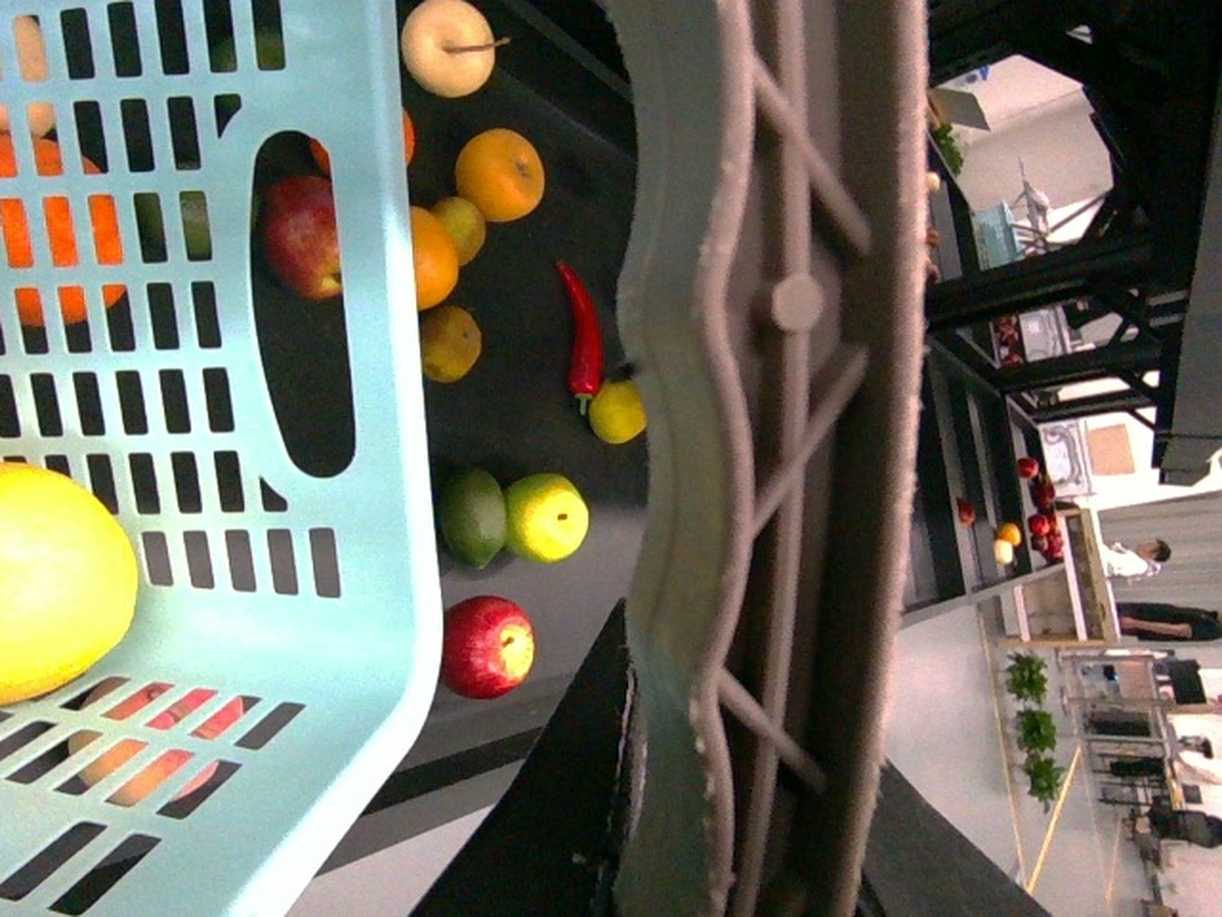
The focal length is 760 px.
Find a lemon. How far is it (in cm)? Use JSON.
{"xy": [42, 575], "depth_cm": 21.4}
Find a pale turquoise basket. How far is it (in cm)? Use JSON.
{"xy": [380, 478], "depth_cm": 22.5}
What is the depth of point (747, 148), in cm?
6.1
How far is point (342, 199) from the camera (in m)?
0.209
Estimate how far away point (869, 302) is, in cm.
6.5
